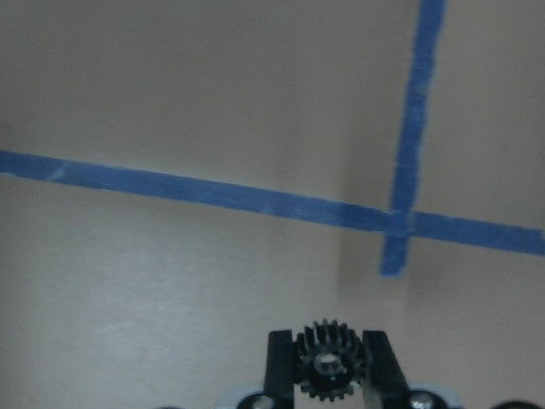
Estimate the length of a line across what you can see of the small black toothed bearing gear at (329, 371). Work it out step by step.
Physical size: about 2.1 cm
Opposite edges: (329, 323), (329, 398)
Size in pixels = 398 - 323 = 75 px
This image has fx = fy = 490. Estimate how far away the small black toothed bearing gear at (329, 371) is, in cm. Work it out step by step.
Distance from the camera = focal length * physical size / size in pixels = 490 * 2.1 / 75 = 13.7 cm
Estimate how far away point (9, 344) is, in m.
0.211
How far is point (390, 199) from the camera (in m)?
0.196
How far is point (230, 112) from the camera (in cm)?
19.8
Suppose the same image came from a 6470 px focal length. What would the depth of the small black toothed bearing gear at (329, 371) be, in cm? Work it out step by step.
Distance from the camera = focal length * physical size / size in pixels = 6470 * 2.1 / 75 = 181.2 cm
